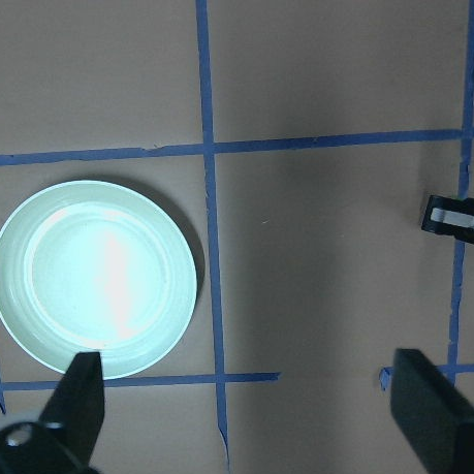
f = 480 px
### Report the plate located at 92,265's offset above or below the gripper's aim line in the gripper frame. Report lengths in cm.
4.6 cm down

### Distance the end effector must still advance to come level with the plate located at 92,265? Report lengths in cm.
Around 30.9 cm

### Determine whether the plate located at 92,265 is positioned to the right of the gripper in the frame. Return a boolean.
False

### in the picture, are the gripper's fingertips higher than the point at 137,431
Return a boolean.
True

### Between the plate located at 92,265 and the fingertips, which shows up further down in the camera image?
The fingertips

